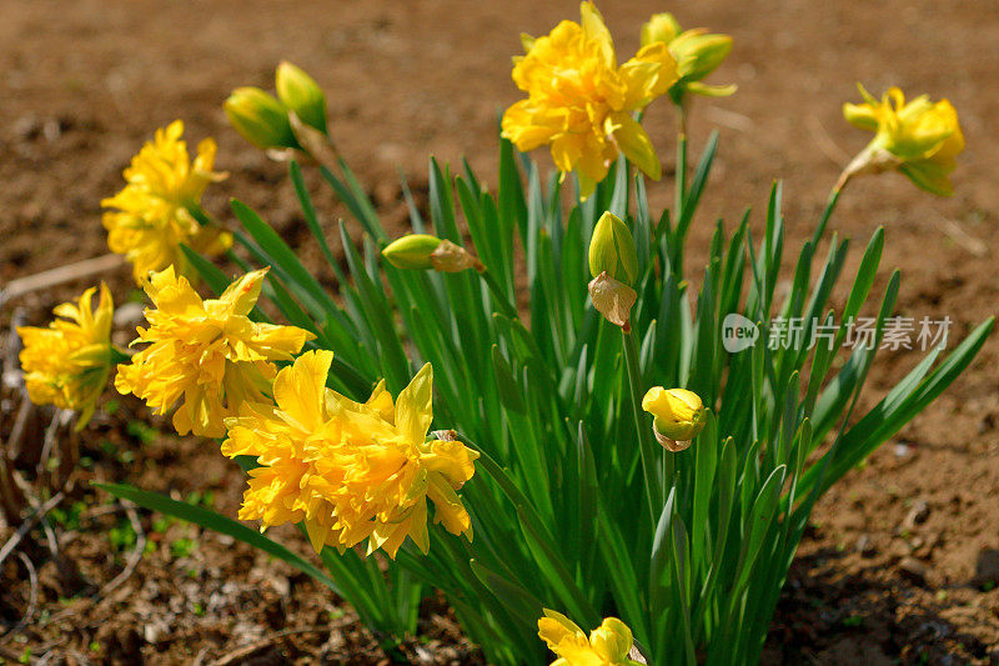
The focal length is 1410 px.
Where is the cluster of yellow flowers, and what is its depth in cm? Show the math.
Location: (297, 422)
Edges: (145, 313), (470, 537)
Span in pixels = √((470 − 145)² + (537 − 313)²) = 395 px
True span ≈ 13.5 cm
Distance = focal length × true span ÷ span in pixels = 1410 × 13.5 ÷ 395 = 48.2 cm
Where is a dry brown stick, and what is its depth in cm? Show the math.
Location: (264, 644)
Edges: (211, 664), (327, 626)
Span in pixels = √((327 − 211)² + (664 − 626)²) = 122 px
True span ≈ 5.6 cm
Distance = focal length × true span ÷ span in pixels = 1410 × 5.6 ÷ 122 = 64.7 cm
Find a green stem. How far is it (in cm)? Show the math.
Location: (642, 426)
Edges: (627, 334), (654, 524)
Span in pixels = √((654 − 627)² + (524 − 334)²) = 192 px
True span ≈ 7.1 cm
Distance = focal length × true span ÷ span in pixels = 1410 × 7.1 ÷ 192 = 52.1 cm
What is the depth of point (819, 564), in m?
0.71
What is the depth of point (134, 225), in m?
0.60
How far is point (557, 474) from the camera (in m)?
0.60
